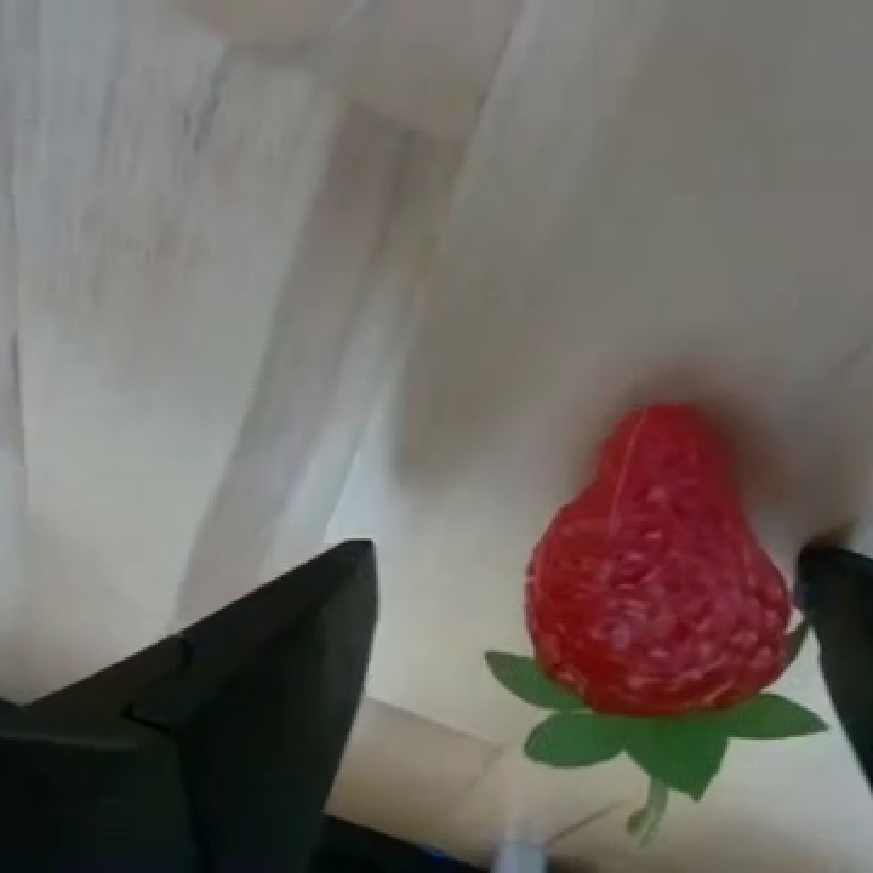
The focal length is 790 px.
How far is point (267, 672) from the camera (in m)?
0.072
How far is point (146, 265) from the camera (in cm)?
9.0
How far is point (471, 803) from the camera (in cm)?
15.9
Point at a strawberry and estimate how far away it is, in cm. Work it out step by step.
Location: (658, 605)
Endpoints: (595, 471), (701, 710)
Apparent size = sqrt((701 - 595)^2 + (710 - 471)^2) = 261 px
Real size ≈ 3.1 cm
Distance = focal length * real size / apparent size = 790 * 3.1 / 261 = 9.4 cm
